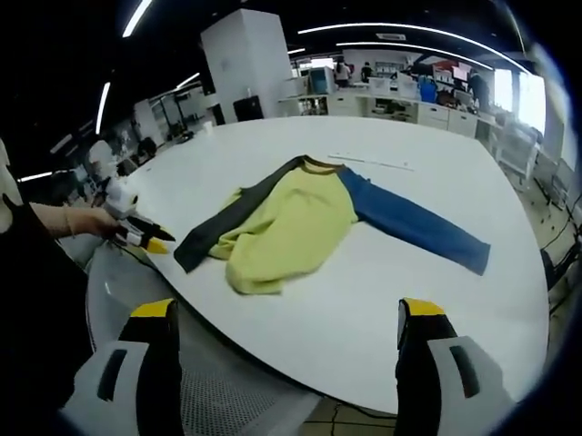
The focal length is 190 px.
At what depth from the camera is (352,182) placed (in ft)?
1.510

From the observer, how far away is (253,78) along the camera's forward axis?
7.544 feet

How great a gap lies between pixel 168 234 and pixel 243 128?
1.072 m

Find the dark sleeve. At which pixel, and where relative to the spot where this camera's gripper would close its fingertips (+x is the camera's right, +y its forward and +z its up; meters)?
(232,218), offset (-0.137, 0.301, 0.055)

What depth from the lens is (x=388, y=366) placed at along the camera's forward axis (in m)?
0.160

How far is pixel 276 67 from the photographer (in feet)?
8.059

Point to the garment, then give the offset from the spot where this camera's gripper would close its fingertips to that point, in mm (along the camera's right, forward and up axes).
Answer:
[286, 227], offset (-12, 237, 38)

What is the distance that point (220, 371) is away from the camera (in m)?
0.203

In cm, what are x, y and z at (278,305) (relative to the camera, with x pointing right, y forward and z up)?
(-1.3, 26.6, -13.0)

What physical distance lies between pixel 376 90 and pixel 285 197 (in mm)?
2243

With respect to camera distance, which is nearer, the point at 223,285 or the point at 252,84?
the point at 223,285

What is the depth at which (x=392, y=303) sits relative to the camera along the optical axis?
225mm

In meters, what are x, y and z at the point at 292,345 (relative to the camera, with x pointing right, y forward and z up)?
(0.007, 0.215, -0.169)

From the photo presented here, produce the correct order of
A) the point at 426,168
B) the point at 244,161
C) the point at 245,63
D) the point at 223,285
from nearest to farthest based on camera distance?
the point at 223,285
the point at 426,168
the point at 244,161
the point at 245,63

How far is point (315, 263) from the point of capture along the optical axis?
30.6cm

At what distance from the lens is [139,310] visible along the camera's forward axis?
0.075 m

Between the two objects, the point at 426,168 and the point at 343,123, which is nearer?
the point at 426,168

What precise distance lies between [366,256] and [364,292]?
0.067m

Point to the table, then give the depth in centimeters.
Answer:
(382, 309), 22.5 centimeters

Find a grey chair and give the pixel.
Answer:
(186,381)

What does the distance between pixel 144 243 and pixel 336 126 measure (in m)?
0.918
